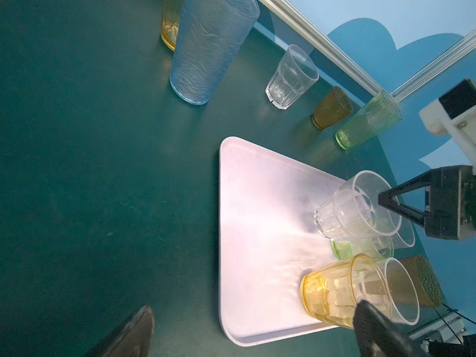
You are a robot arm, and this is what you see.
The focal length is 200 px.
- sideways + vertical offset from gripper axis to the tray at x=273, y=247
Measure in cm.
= 3.3 to the right; 10.7 down
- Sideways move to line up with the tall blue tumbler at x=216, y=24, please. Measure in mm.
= 36 to the left
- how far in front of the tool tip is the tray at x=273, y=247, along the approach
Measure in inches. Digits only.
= 6.6
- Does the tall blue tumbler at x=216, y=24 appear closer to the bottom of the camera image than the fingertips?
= no
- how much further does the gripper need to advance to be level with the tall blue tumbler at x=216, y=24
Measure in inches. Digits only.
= 8.1
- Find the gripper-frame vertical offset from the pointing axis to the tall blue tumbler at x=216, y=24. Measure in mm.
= 145 up
